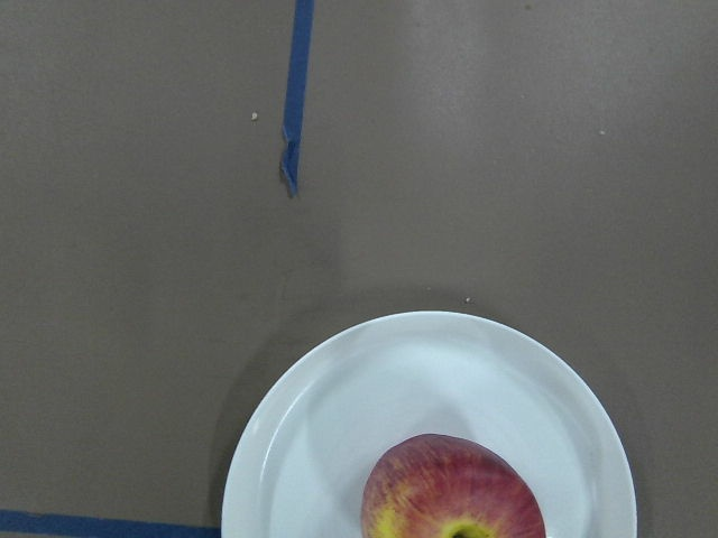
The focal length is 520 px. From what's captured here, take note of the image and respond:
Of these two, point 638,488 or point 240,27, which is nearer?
point 638,488

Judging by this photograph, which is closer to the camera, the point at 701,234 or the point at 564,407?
the point at 564,407

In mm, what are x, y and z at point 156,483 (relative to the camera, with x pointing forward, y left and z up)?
(252, 98, -103)

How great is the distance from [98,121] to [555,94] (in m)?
0.24

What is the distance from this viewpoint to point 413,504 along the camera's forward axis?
0.21m

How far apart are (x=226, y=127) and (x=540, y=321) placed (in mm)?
189

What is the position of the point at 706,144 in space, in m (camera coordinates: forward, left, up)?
(0.272, -0.182, 0.067)

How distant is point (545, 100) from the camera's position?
0.897 ft

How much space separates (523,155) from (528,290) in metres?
0.07

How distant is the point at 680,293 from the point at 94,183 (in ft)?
1.00

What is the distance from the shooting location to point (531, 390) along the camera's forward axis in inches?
9.78

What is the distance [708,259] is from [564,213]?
0.08 meters

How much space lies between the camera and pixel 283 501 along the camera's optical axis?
0.24 meters

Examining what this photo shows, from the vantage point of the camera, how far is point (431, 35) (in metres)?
0.28

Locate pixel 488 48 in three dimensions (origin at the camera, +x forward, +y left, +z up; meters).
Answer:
(0.276, -0.069, 0.118)

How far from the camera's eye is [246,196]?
10.48 inches

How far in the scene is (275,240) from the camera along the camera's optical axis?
0.867 ft

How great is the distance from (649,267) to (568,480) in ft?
0.37

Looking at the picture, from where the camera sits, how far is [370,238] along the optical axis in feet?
0.87

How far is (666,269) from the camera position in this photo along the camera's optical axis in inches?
10.45
